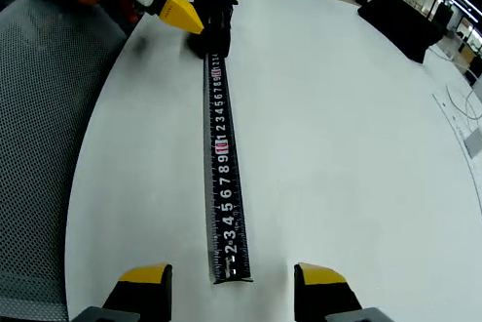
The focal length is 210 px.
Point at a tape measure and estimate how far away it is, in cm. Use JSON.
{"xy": [230, 263], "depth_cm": 12.4}
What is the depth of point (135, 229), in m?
0.15
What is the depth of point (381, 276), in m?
0.12
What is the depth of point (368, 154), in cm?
17.4
